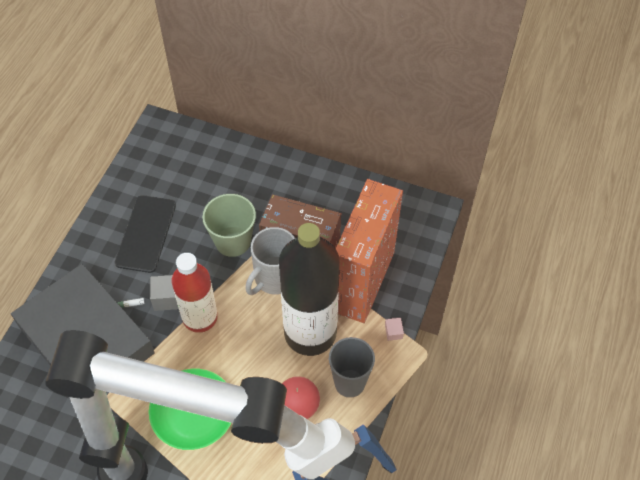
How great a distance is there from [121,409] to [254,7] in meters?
0.726

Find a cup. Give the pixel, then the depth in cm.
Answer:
(230,222), 158.2 cm

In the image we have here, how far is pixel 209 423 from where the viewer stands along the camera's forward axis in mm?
1399

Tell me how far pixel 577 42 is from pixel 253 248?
1.826m

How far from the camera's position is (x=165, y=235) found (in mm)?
1577

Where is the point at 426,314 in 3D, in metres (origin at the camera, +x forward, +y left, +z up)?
(2.274, -0.271, -0.190)

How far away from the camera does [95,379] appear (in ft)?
3.228

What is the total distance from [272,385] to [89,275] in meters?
0.590

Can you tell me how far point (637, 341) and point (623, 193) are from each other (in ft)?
1.549

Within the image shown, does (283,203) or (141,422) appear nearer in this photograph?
(141,422)

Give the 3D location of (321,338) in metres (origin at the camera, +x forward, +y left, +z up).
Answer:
(1.416, -0.002, -0.156)

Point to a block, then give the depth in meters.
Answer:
(162,293), 1.476 meters

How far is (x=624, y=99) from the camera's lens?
2770mm

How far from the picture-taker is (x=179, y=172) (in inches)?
65.28

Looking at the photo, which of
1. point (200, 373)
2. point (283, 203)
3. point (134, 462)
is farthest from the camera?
point (283, 203)

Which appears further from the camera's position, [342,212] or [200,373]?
[342,212]

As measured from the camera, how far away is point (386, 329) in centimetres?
147.8

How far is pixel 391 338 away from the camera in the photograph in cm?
147.2

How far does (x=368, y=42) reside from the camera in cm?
154.7
